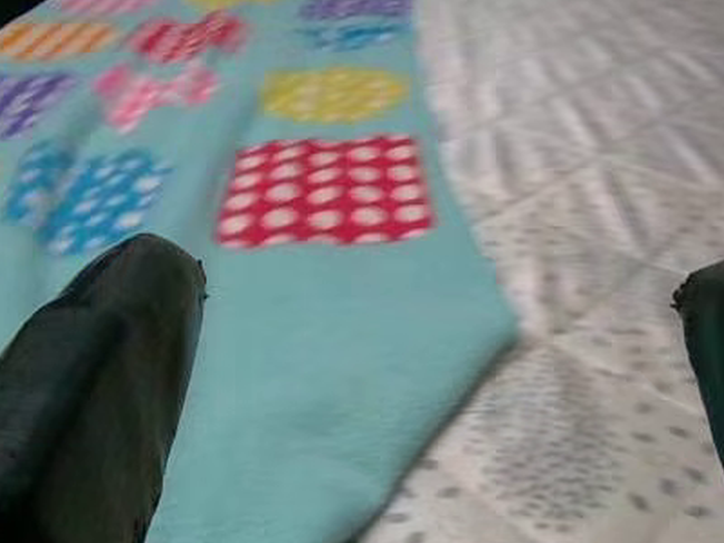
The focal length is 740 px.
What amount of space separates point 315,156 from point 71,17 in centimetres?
48.7

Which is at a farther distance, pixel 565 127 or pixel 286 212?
pixel 565 127

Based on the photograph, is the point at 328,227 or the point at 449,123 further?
the point at 449,123

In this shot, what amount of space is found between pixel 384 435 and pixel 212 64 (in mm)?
508

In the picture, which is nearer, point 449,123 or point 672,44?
point 449,123

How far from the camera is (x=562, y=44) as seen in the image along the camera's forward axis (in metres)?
0.765

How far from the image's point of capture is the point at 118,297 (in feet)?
0.253

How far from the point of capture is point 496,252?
1.426 feet

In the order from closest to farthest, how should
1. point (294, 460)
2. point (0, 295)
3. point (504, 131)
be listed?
point (294, 460), point (0, 295), point (504, 131)

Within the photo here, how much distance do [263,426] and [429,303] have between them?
0.387 ft

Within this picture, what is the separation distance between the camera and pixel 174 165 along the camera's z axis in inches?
20.56

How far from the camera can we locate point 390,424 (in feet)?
1.010

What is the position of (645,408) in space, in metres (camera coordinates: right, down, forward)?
(0.128, 0.062, 0.327)

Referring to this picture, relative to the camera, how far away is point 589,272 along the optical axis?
417mm

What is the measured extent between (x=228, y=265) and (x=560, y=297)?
7.32 inches

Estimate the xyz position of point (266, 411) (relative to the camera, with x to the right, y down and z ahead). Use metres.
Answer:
(-0.041, 0.060, 0.314)

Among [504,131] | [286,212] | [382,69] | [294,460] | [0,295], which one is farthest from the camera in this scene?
[382,69]

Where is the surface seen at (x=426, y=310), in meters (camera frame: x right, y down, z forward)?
(0.033, 0.020, 0.376)

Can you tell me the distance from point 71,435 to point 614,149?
1.789ft

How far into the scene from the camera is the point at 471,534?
0.275 m

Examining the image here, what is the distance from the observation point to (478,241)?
1.461ft

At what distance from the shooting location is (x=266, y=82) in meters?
0.662

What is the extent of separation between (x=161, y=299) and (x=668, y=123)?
584 millimetres
